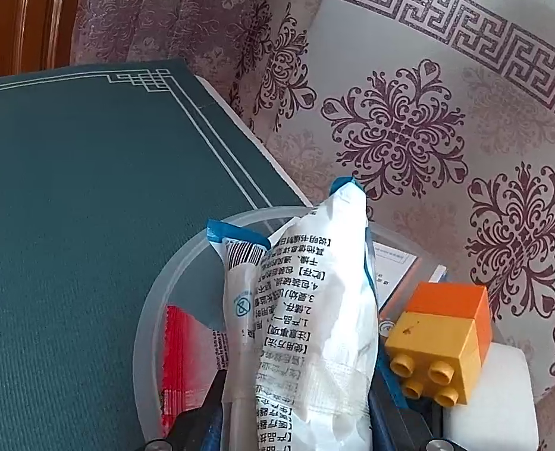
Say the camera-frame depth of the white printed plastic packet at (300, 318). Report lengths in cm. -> 9.5
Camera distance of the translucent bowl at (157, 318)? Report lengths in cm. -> 14.7
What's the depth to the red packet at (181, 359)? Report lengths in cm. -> 13.2
